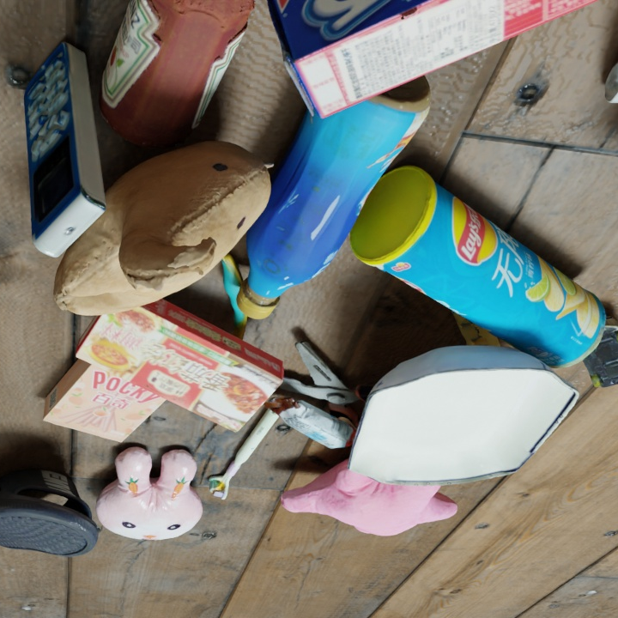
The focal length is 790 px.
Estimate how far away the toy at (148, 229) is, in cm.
45.3
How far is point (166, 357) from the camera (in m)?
0.62
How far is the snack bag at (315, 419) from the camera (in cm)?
75.0
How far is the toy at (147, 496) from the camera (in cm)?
87.9
